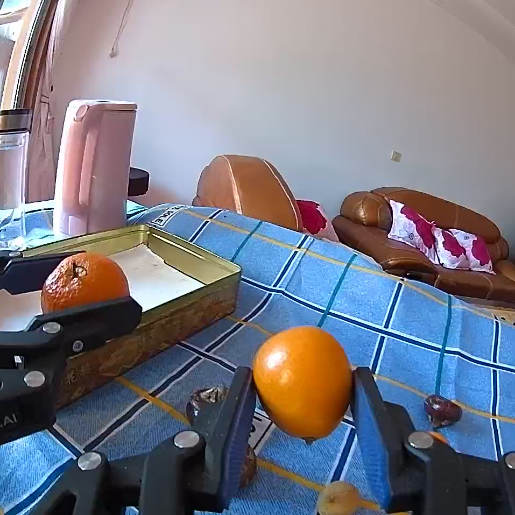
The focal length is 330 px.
Horizontally in the camera view, the space between the pink kettle and the smooth orange fruit located at (303, 381) lies on which side of the pink kettle, right or left? Right
If the image were displayed upside down on a monitor, which of the smooth orange fruit located at (303, 381) or the pink kettle would a viewer see further up the screen? The smooth orange fruit
To put the pink kettle at the image centre by turning the camera, should the camera turn right or left? Left
If you ran a tape measure from the lens to each object, which of the pink kettle or the smooth orange fruit located at (303, 381) would give the larger reading? The pink kettle
